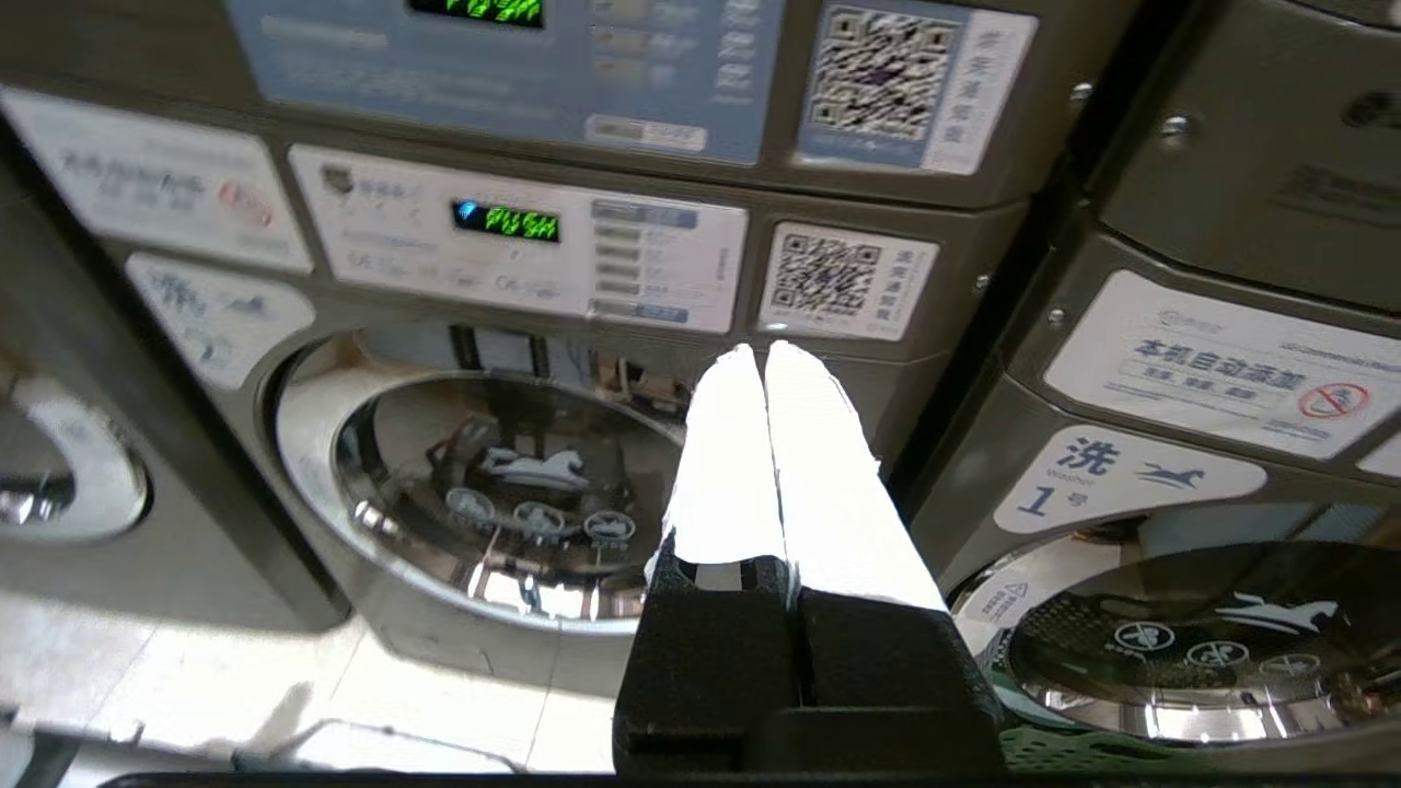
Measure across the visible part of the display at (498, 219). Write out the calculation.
True size ~ 6.7 cm
Opposite edges: (453, 212), (559, 229)
Apparent size = sqrt((559 - 453)**2 + (229 - 212)**2) = 107 px
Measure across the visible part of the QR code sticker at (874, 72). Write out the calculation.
True size ~ 6.4 cm
Opposite edges: (817, 63), (942, 84)
Apparent size = sqrt((942 - 817)**2 + (84 - 63)**2) = 127 px
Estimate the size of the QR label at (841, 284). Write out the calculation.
True size ~ 10.0 cm
Opposite edges: (767, 273), (919, 296)
Apparent size = sqrt((919 - 767)**2 + (296 - 273)**2) = 154 px
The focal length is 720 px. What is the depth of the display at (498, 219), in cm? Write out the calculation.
Distance = focal length * true size / apparent size = 720 * 6.7 / 107 = 45.1 cm
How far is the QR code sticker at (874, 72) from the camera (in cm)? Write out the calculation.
Distance = focal length * true size / apparent size = 720 * 6.4 / 127 = 36.3 cm
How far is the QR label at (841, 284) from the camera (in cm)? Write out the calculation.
Distance = focal length * true size / apparent size = 720 * 10.0 / 154 = 46.8 cm
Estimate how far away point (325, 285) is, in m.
0.517
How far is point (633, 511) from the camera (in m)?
0.731
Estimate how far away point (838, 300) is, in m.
0.482
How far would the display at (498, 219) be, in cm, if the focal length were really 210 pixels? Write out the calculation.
Distance = focal length * true size / apparent size = 210 * 6.7 / 107 = 13.1 cm
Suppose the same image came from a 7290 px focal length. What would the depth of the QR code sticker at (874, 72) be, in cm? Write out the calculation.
Distance = focal length * true size / apparent size = 7290 * 6.4 / 127 = 367.4 cm
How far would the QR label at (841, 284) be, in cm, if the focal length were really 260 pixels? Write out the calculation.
Distance = focal length * true size / apparent size = 260 * 10.0 / 154 = 16.9 cm
